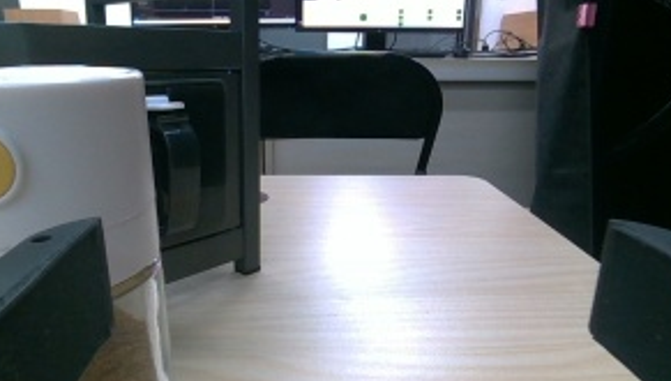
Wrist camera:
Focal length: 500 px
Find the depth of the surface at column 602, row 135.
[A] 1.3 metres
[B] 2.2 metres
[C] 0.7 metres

[A]

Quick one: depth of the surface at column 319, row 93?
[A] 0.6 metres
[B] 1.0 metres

[B]

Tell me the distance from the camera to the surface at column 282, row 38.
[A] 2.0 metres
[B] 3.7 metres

[A]

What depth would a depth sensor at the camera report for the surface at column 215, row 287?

0.3 metres

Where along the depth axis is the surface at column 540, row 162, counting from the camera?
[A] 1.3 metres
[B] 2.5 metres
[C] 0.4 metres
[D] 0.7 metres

[A]

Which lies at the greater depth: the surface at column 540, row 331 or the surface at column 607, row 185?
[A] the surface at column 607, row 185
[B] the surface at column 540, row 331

[A]

